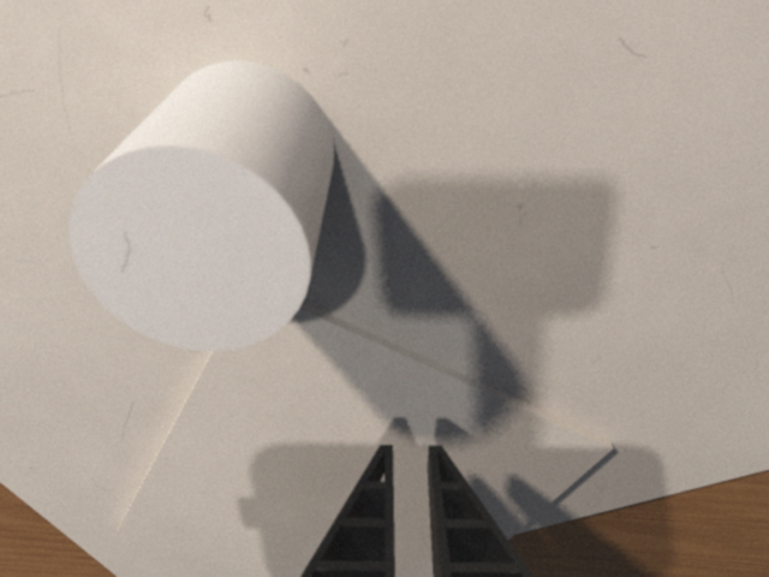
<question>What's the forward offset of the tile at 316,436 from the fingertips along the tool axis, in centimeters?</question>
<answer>2.2 centimeters forward.</answer>
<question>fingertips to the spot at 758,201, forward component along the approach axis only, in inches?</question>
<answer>The spot at 758,201: 0.9 inches.</answer>
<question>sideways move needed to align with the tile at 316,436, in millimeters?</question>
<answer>Maybe 23 millimeters to the left.</answer>
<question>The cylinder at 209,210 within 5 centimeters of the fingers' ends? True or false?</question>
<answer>False</answer>
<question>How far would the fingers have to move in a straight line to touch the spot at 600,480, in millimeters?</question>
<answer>Around 70 millimeters, I'd say.</answer>
